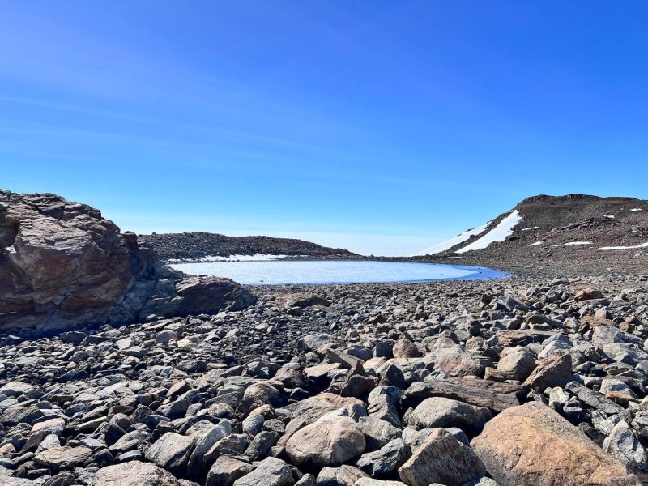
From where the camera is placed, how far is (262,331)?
11.4 m

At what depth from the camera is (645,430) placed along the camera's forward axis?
14.1 ft

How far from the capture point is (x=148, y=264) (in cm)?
1666

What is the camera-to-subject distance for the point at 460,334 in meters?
8.72

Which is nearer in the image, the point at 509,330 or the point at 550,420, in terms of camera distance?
the point at 550,420

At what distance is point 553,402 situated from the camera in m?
5.06

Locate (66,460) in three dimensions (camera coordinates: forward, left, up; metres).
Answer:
(4.95, 2.88, -2.44)

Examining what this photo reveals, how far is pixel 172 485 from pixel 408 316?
8.96 metres

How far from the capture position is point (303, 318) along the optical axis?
518 inches

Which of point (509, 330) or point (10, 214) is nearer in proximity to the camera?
point (509, 330)

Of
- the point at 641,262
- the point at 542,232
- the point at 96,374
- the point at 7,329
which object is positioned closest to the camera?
the point at 96,374

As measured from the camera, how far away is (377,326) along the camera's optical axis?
11.1 m

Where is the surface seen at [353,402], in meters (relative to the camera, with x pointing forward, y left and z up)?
(5.68, -0.38, -2.06)

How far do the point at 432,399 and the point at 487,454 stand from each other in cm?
99

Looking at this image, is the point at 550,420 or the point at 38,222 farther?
the point at 38,222

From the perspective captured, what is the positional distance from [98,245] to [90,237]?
41 centimetres

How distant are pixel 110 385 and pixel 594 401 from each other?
725 centimetres

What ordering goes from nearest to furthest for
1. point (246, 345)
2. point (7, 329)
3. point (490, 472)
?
point (490, 472) < point (246, 345) < point (7, 329)

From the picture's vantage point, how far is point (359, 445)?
4.46 m

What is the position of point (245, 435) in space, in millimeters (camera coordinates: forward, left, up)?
(5062, 904, -2202)

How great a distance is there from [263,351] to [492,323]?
493cm

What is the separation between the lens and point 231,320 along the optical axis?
13148 millimetres

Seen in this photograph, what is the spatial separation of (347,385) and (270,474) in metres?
2.12
